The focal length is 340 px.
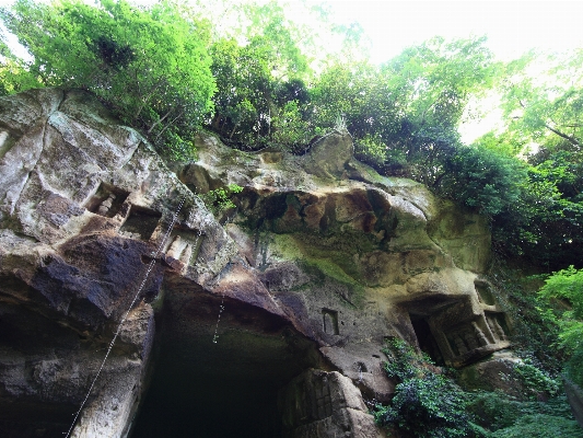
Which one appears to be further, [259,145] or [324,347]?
[259,145]

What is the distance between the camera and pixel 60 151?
295 inches

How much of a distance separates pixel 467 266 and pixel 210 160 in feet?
33.0

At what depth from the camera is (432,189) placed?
1315cm

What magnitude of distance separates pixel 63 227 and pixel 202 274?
2.95 metres

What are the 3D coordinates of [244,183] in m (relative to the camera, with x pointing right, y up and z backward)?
(-1.50, 1.13, -10.72)

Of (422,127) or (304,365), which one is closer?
(304,365)

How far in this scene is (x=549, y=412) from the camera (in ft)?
26.2

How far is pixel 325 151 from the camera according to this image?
11812mm

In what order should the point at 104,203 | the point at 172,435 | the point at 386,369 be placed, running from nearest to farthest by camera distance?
the point at 104,203 < the point at 386,369 < the point at 172,435

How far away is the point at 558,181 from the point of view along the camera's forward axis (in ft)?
46.5

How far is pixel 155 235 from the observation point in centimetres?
754

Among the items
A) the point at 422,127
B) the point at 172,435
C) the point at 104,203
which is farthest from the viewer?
the point at 422,127

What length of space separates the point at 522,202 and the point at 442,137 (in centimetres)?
381

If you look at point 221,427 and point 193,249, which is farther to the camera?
point 221,427

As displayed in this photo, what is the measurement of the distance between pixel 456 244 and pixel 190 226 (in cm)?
994

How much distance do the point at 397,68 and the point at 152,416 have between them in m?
17.1

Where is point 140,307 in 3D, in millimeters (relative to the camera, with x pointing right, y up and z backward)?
(-3159, -1841, -7026)

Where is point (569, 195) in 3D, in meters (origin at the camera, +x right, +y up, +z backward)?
(11.89, 1.01, -14.73)

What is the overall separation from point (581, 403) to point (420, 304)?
5.05 m

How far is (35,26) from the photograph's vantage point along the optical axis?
378 inches

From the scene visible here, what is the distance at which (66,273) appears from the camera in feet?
19.8

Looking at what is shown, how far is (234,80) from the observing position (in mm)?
13025
